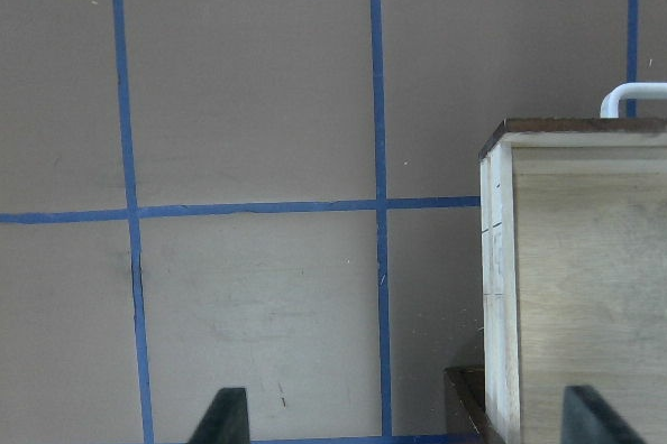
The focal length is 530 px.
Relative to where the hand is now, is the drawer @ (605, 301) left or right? Right.
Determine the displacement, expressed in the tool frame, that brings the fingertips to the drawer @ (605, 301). Right 0.164 meters, down 0.038 meters and forward 0.240 meters.
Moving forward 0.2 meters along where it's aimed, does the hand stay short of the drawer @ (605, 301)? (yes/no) Yes.
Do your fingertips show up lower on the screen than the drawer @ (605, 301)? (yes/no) Yes.
